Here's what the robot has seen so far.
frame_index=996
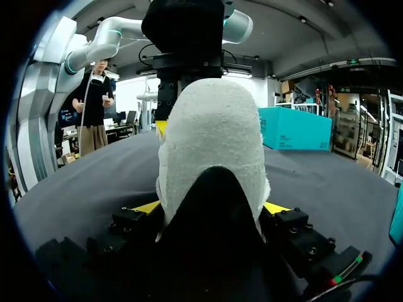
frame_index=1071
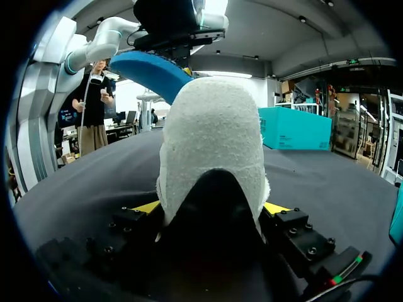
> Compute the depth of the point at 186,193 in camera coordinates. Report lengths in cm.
Roughly 7.2 cm.
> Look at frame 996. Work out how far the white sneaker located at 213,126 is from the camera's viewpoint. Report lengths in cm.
Around 7.3 cm.
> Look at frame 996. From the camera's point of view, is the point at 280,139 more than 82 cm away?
nope
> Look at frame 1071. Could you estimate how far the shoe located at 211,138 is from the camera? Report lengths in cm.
I'd estimate 7.0 cm.
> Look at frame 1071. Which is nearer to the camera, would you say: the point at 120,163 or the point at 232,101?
The closer one is the point at 232,101.
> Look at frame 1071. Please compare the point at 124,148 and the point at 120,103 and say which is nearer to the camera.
The point at 124,148 is nearer the lens.
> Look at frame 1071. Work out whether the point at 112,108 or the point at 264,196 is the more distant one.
The point at 112,108 lies farther out.
